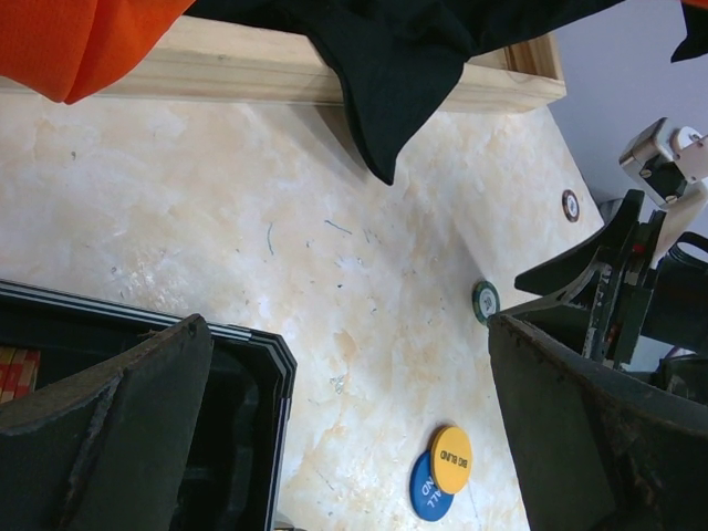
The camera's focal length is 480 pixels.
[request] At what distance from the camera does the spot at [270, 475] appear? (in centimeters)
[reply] approx. 20.4 cm
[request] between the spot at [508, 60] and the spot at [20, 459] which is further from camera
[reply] the spot at [508, 60]
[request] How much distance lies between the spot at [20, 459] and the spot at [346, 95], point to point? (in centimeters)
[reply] approx. 24.1 cm
